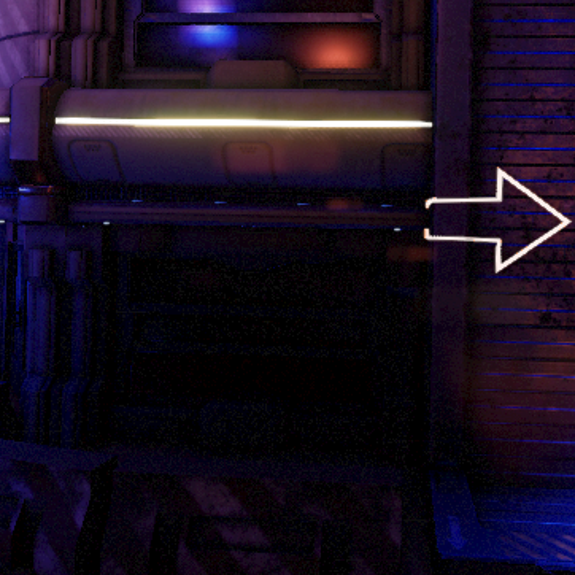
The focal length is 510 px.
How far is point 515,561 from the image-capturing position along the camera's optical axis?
399 centimetres

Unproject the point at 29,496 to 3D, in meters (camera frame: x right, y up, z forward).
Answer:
(-2.17, -1.76, 5.16)

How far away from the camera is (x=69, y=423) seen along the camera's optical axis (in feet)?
24.9

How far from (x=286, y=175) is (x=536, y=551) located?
14.7 ft

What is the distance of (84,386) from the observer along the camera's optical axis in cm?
760

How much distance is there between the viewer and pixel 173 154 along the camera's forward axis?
20.5 ft

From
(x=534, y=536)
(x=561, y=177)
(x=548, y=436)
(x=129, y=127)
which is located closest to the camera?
(x=534, y=536)

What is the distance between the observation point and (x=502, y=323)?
212 inches

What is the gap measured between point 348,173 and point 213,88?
7.93 ft

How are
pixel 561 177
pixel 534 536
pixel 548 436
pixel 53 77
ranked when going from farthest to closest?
pixel 53 77 → pixel 548 436 → pixel 561 177 → pixel 534 536

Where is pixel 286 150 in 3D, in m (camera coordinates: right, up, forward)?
(0.02, 1.64, 5.91)

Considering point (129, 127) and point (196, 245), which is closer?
point (129, 127)

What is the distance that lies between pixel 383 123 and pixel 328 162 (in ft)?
2.64

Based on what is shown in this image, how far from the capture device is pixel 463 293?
5241 mm

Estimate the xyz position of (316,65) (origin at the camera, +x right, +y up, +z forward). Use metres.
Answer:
(0.43, 3.17, 6.91)

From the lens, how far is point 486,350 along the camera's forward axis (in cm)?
545

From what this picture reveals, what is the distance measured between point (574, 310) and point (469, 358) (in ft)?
4.14

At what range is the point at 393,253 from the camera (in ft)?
21.3

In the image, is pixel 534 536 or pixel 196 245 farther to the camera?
pixel 196 245

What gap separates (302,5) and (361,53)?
1.09 metres

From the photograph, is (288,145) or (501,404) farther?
(288,145)

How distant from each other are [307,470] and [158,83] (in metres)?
5.51

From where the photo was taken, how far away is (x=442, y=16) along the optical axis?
16.3 feet
